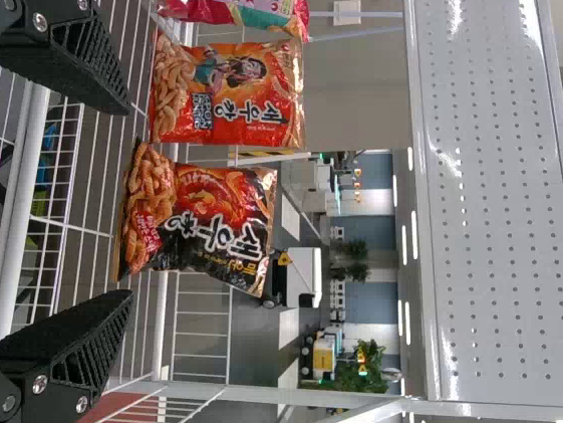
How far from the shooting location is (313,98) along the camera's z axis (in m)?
1.727

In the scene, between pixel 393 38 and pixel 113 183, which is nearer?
pixel 113 183

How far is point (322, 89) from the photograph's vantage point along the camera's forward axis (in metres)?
1.646

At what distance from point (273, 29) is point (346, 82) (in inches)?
43.74

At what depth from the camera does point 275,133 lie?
20.89 inches

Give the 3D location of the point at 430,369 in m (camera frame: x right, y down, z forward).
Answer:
(0.173, 0.184, 0.464)

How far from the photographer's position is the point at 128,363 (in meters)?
0.504

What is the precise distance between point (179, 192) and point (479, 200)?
0.376 meters

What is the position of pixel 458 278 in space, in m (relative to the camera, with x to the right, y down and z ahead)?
(0.214, 0.082, 0.480)

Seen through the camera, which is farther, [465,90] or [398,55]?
[398,55]

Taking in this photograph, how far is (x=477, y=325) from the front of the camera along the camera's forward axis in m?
0.466

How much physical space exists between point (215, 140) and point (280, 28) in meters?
0.194

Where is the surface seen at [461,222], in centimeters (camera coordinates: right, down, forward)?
(22.4, 1.4, 49.3)

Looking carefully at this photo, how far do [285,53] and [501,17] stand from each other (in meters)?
0.306

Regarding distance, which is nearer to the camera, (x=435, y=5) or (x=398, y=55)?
(x=435, y=5)

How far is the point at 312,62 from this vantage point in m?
1.666

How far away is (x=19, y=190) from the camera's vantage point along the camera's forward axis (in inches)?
11.91

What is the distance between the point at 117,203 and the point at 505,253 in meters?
0.467

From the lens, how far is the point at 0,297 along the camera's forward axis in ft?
0.958

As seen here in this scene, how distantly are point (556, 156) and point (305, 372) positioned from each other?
7335 mm

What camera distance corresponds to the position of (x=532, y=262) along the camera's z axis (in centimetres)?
47.1
